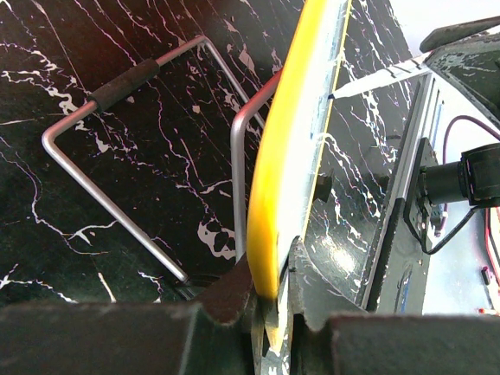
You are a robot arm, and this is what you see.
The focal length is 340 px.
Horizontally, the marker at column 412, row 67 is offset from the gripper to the right.
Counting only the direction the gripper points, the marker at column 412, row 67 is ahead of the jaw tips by 10.9 centimetres.
